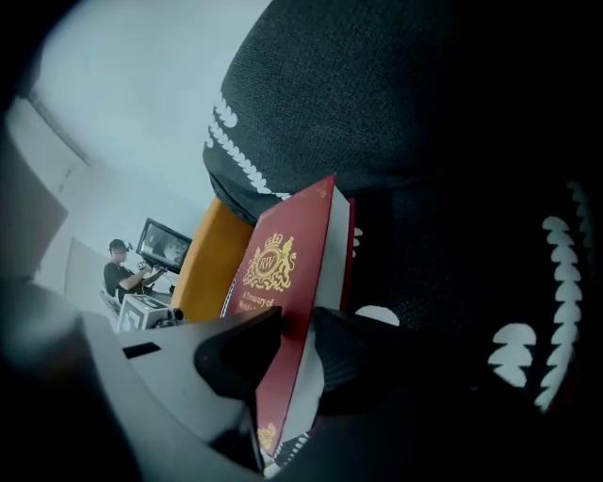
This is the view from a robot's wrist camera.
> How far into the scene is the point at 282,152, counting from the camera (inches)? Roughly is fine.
8 inches
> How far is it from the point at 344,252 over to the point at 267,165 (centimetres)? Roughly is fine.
21 centimetres
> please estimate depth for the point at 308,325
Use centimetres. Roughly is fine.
10 centimetres
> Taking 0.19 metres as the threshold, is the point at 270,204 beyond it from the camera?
Yes
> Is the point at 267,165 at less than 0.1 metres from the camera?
No
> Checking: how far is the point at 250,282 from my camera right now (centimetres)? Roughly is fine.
15 centimetres
